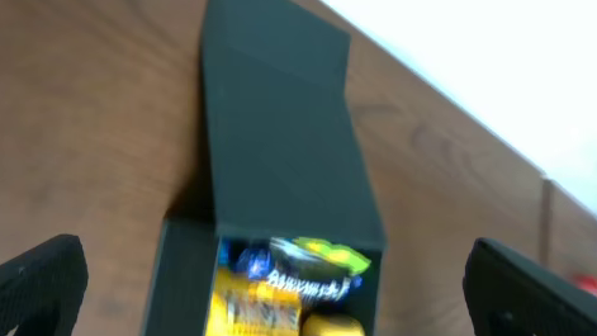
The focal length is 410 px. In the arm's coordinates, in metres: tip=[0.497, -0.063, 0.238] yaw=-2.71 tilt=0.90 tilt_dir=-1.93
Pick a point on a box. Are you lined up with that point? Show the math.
Box: pixel (278, 187)
Spot straight below the gripper: (26, 193)
Error right in the image ≈ 0.168 m
Error up in the image ≈ 0.003 m
Image right, in the arm's axes = (cos(yaw), sin(yaw)) = (cos(-2.71), sin(-2.71)) = (-0.908, -0.418)
Image up, in the arm's axes = (-sin(yaw), cos(yaw)) = (0.418, -0.908)
Move = error right · image right + error up · image up = 0.168 · (-0.908, -0.418) + 0.003 · (0.418, -0.908) = (-0.151, -0.073) m
New position = tip + move = (0.497, -0.063) + (-0.151, -0.073) = (0.346, -0.136) m
Length of the move = √((-0.151)² + (-0.073)²) = 0.168 m
Lined up (within 0.02 m)? 0.168 ≥ 0.02, so no
